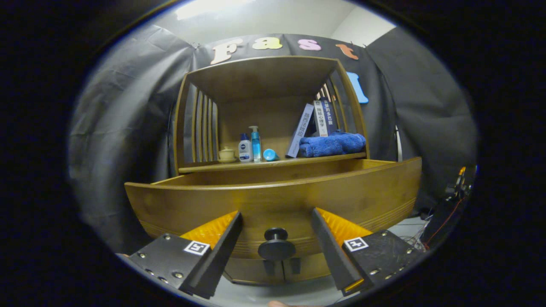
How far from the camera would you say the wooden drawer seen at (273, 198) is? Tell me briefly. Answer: Its depth is about 6.2 in.
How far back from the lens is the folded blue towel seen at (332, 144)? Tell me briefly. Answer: 13.5 in.
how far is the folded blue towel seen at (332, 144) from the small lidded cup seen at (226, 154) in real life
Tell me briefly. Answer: Somewhere around 16.6 in.
